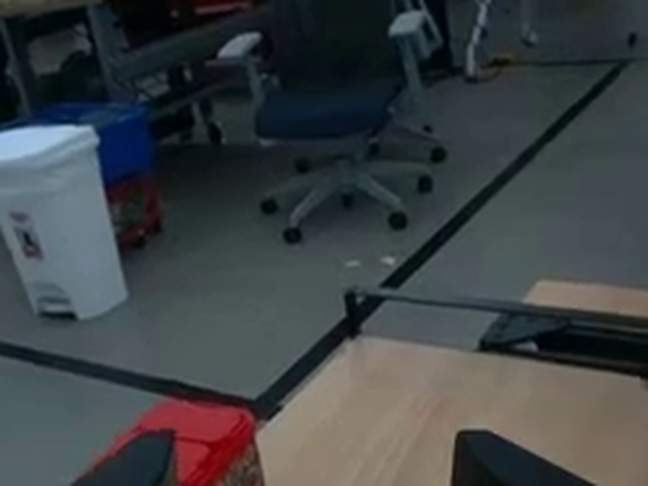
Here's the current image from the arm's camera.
**Range to the surface at (518, 134)?
(a) 2.1m (b) 1.1m (c) 3.9m**
c

**quick q: the surface at (270, 84) farther from cam than the surface at (56, 372)?
(a) No (b) Yes**
b

**How much distance separates the camera from the surface at (385, 257)?
(a) 4.6m (b) 2.9m**
b

**what is distance of the surface at (152, 361) to the camera
(a) 1.3m (b) 4.6m (c) 2.5m**
c

